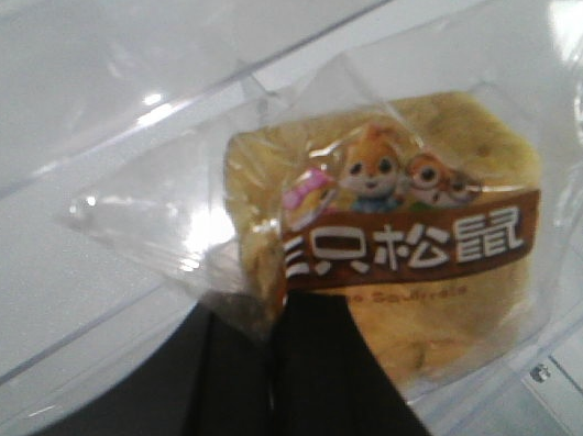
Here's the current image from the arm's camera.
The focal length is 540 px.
depth to the spot at (x=251, y=109) - 33.5 cm
the spot at (x=29, y=290) z-depth - 27.4 cm
the spot at (x=386, y=12) range from camera - 38.5 cm
farther of the spot at (x=564, y=423) and the spot at (x=499, y=277) - the spot at (x=564, y=423)
the spot at (x=37, y=34) depth (from camera) - 35.4 cm
depth to the spot at (x=480, y=199) - 13.1 cm
distance between the spot at (x=37, y=34) and the spot at (x=499, y=277) - 33.7 cm
the spot at (x=251, y=109) / the spot at (x=480, y=199) distance - 22.5 cm
